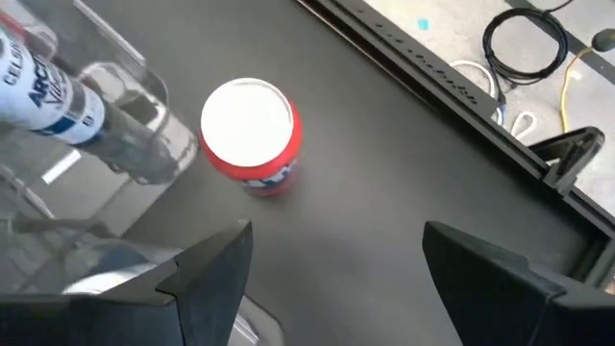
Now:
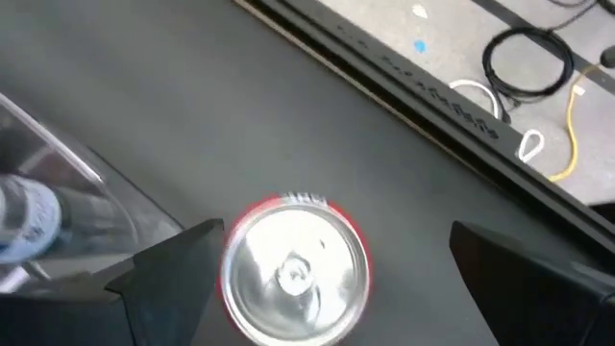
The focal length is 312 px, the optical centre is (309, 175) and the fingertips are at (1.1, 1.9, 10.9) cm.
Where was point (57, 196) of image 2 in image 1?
[103, 103]
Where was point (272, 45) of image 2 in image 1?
out of view
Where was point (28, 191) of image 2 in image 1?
[86, 90]
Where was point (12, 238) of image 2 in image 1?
[75, 118]
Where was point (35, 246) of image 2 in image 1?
[88, 130]
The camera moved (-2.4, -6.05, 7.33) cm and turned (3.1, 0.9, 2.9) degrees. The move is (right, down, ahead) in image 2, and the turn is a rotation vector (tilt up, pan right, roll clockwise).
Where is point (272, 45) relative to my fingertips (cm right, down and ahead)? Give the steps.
Same point in image 1: out of view, so can't triangulate
Depth by eye ≈ 27.6 cm
Right of the camera = (x − centre x) × depth / focal length = (272 − 309) × 27.6 / 312 = -3.3 cm
Down from the camera = (y − centre y) × depth / focal length = (45 − 175) × 27.6 / 312 = -11.5 cm
Offset = (right, down, depth) − fingertips = (-3.3, -11.5, 27.6) − (1.1, 1.9, 10.9) = (-4.4, -13.4, 16.7) cm
Is that point where the fingertips would close? no
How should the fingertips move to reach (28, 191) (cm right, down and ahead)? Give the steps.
Same point in image 1: (86, 90)
Lens distortion: small
Corrected for the turn = (86, 90) rotated by (-3.1, -0.9, -2.9) degrees = (78, 118)
Parallax in y = 118 − 191 = -73 px
Pixels from centre = 118 − 175 = -57 px
Depth = (focal length × move down − pixels from centre × move ahead) / parallax = (312 × (-6.05) − (-57) × 7.33) / (-73) = (-1887.6 − (-417.81)) / (-73) = -1469.79 / (-73) = 20.1 cm
Right of the camera ≈ -18.4 cm
Down from the camera ≈ 1.0 cm
Offset = (right, down, depth) − fingertips = (-18.4, 1.0, 20.1) − (1.1, 1.9, 10.9) = (-19.5, -0.9, 9.2) cm
Is that point where the fingertips would close? no
